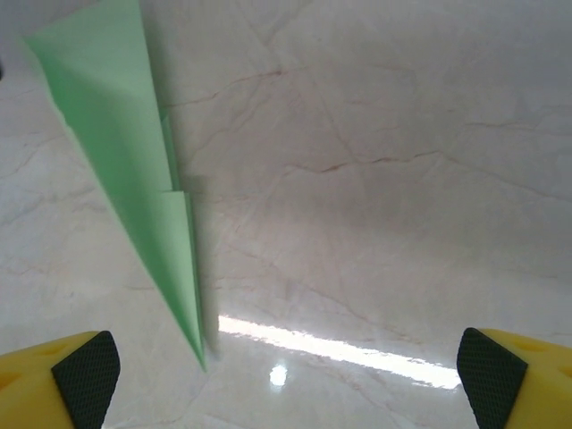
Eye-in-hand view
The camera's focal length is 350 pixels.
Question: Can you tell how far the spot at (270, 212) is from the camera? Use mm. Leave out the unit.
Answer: 177

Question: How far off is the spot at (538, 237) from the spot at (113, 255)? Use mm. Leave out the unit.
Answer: 216

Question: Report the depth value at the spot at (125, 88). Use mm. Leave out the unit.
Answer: 198

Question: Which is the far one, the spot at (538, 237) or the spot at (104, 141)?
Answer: spot at (104, 141)

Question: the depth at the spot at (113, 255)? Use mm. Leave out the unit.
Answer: 208

